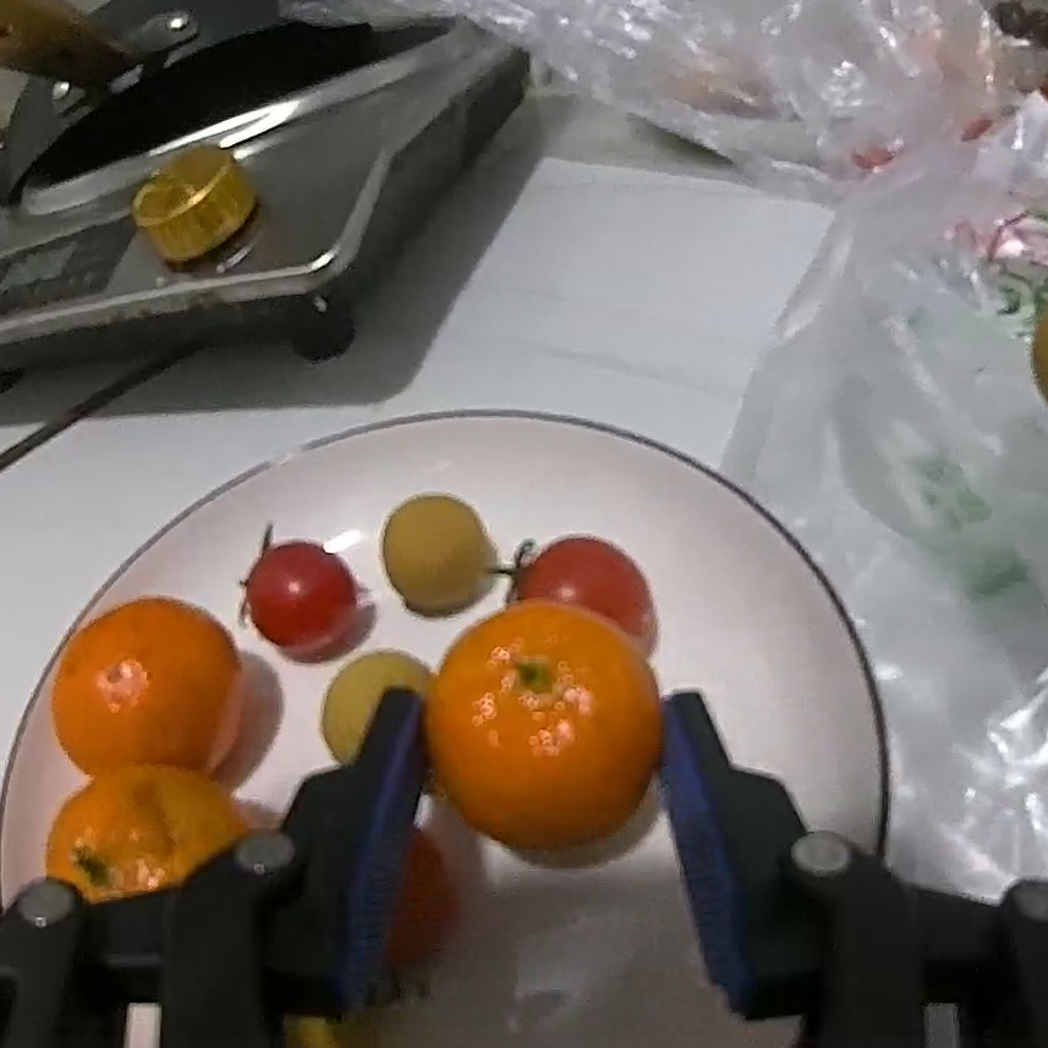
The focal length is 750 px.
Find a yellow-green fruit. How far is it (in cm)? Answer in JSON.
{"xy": [354, 676], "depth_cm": 13.8}
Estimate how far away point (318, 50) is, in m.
0.323
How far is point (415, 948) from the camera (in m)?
0.113
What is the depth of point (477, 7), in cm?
32.8
